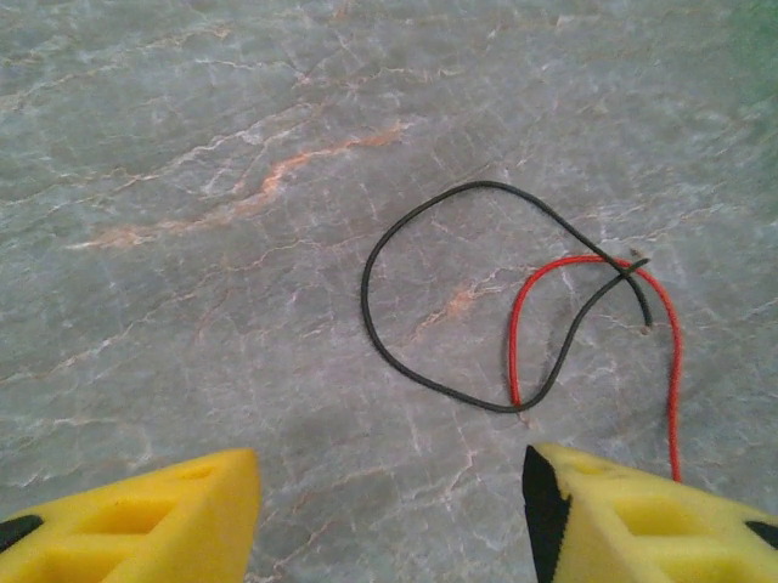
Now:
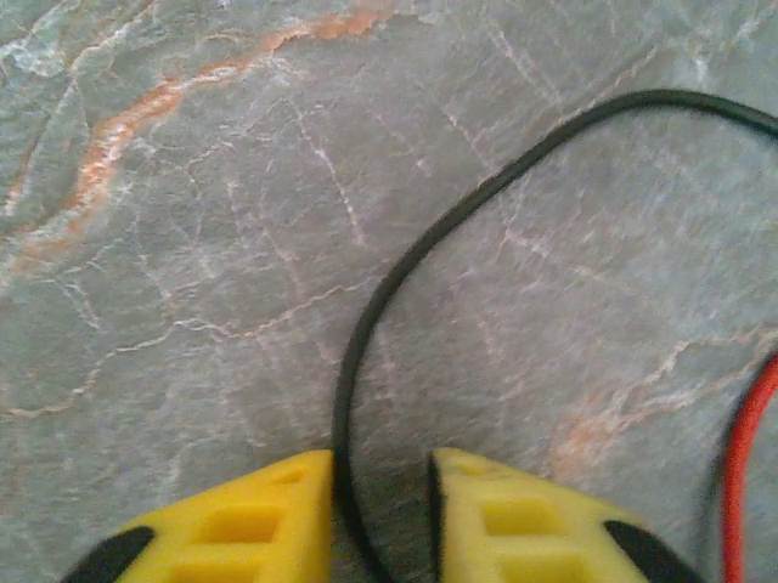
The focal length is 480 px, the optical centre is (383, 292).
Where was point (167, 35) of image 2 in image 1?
[304, 136]
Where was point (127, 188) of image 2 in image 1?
[283, 188]
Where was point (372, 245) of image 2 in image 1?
[380, 220]
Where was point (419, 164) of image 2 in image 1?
[399, 193]
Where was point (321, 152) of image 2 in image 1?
[362, 184]
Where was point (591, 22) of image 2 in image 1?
[466, 152]
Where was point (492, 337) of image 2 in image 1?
[425, 258]
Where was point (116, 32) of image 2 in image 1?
[284, 132]
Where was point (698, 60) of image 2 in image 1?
[505, 170]
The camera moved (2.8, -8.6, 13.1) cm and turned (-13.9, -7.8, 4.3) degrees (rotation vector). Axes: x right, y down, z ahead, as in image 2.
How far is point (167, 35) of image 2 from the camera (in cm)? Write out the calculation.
Same point in image 1: (304, 136)
Lens distortion: small
With the camera's turn undone = (304, 136) rotated by (13.9, 7.8, -4.3) degrees = (348, 2)
Disparity in x = 348 − 167 = 181 px
Pixels from centre = 348 − 383 = -35 px
Depth = (focal length × move right − pixels from centre × move ahead) / disparity = (480 × 2.8 − (-35) × 13.1) / 181 = (1344 − (-458.5)) / 181 = 1802.5 / 181 = 10.0 cm
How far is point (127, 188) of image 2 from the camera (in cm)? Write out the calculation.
Same point in image 1: (283, 188)
Lens distortion: small
With the camera's turn undone = (283, 188) rotated by (13.9, 7.8, -4.3) degrees = (332, 66)
Disparity in x = 332 − 127 = 205 px
Pixels from centre = 332 − 383 = -51 px
Depth = (focal length × move right − pixels from centre × move ahead) / disparity = (480 × 2.8 − (-51) × 13.1) / 205 = (1344 − (-668.1)) / 205 = 2012.1 / 205 = 9.8 cm
